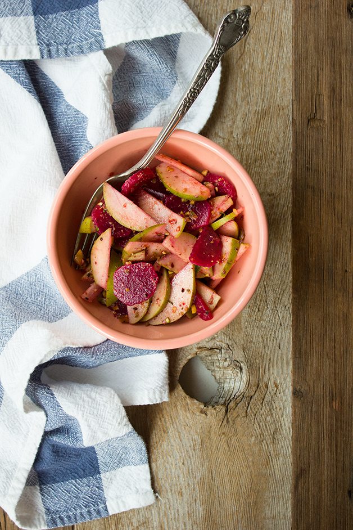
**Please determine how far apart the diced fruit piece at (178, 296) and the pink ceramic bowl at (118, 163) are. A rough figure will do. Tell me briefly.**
Straight line: 9cm.

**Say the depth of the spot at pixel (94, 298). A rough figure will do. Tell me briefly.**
Its depth is about 45cm.

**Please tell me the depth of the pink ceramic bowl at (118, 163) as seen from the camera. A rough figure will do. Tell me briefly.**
45cm.

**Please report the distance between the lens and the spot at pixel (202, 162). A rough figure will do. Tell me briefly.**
Roughly 46cm from the viewpoint.

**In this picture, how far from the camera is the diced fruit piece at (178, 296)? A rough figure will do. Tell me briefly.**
I'd say 45cm.

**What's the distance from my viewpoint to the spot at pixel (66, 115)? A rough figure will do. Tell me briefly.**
49cm from the camera.

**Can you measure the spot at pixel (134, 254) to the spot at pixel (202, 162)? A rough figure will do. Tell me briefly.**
Around 7cm.

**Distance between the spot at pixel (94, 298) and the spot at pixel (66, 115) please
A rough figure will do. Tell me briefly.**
Just about 13cm.

